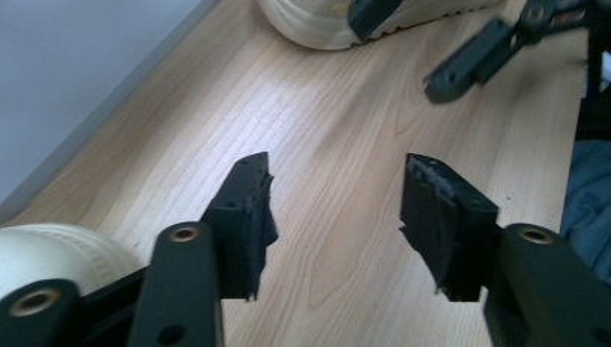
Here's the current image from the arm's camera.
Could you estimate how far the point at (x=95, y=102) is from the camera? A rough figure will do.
19 centimetres.
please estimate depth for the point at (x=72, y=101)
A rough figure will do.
19 centimetres.
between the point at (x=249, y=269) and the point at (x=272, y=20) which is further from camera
The point at (x=272, y=20).
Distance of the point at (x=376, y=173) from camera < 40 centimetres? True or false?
True.
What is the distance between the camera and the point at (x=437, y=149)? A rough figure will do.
23 centimetres.
